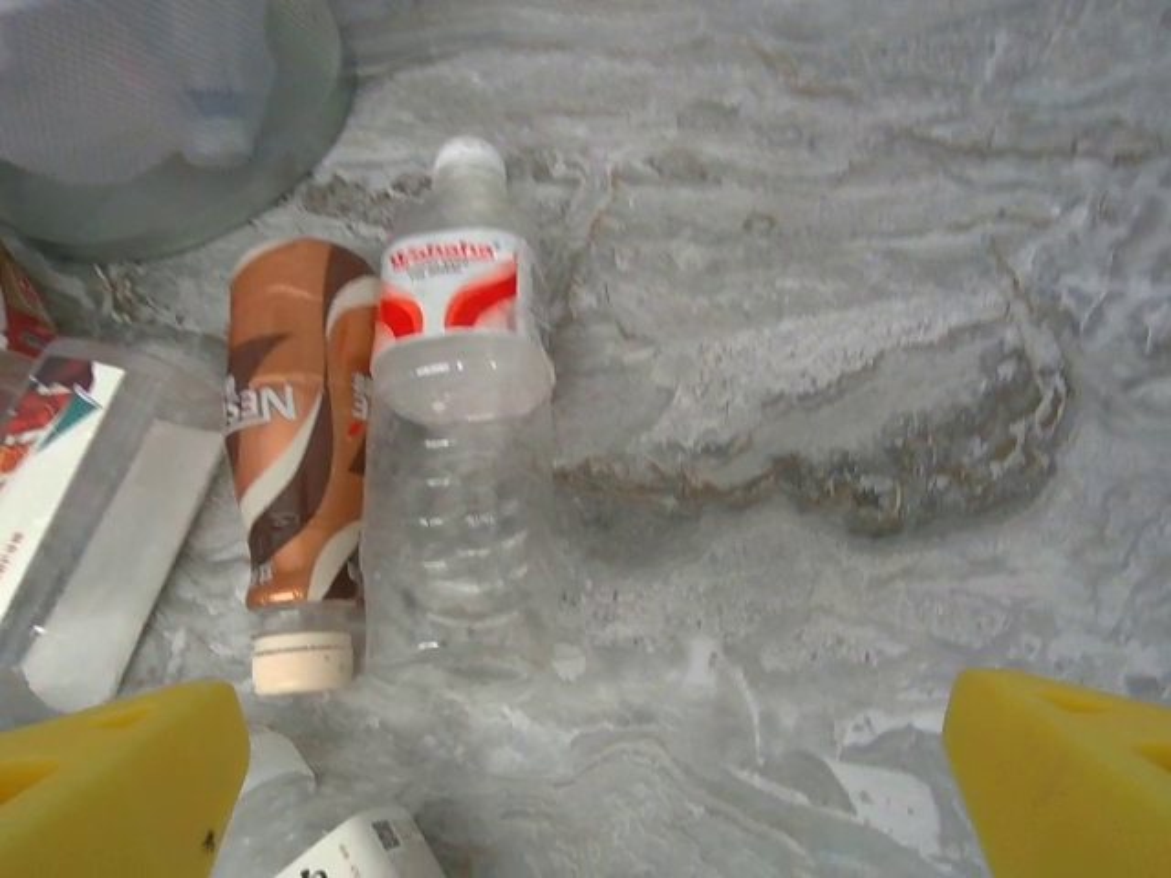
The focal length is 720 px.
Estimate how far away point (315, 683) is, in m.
0.232
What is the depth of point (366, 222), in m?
0.359
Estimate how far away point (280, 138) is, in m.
0.349
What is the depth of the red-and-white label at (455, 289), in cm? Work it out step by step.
Real span ~ 5.4 cm
Edge pixels: (382, 295), (531, 283)
Span in pixels = sqrt((531 - 382)**2 + (295 - 283)**2) = 149 px
Depth = focal length * real span / span in pixels = 720 * 5.4 / 149 = 26.1 cm
